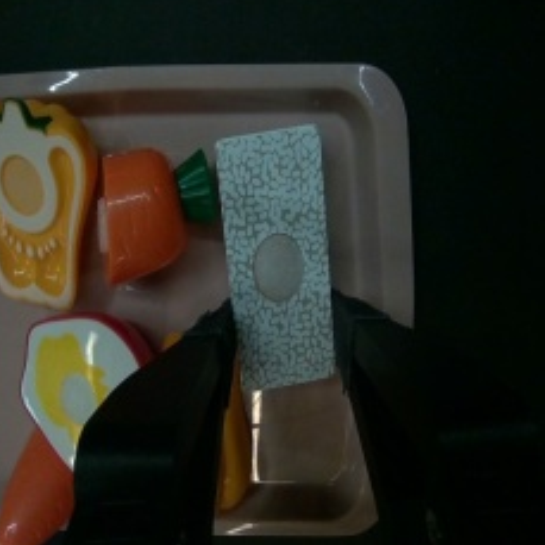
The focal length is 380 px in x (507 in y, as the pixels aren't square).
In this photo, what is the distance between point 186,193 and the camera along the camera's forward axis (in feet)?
0.426

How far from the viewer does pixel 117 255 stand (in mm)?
126

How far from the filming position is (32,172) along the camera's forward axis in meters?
0.126

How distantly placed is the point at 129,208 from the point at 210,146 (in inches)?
1.46

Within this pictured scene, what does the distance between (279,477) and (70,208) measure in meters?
0.120

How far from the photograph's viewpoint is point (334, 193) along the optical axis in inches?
5.81

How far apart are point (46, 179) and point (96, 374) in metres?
0.054

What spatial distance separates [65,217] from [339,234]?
0.102 metres

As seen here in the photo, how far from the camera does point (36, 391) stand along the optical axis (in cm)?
13.3

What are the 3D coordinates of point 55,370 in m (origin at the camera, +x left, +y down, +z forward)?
(0.077, 0.026, 0.131)

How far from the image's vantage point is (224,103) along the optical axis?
0.453ft

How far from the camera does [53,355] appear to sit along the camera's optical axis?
13.1 cm

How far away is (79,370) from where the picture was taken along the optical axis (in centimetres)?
13.0

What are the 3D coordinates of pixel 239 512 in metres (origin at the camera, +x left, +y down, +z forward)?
(0.014, 0.078, 0.161)

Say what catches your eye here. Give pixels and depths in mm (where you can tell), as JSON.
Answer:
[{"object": "toy carrot", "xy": [143, 213], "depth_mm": 124}, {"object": "salmon-pink plate", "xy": [370, 115]}, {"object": "rice", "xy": [277, 224]}]
